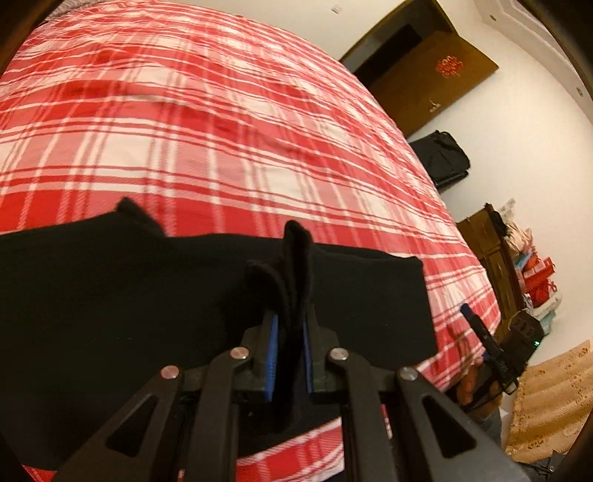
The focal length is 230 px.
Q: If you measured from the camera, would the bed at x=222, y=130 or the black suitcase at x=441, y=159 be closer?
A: The bed.
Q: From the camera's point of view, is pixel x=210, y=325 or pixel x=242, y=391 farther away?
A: Pixel x=210, y=325.
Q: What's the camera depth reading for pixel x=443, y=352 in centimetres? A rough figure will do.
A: Approximately 27 cm.
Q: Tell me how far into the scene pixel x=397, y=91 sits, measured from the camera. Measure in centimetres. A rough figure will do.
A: Approximately 202 cm.
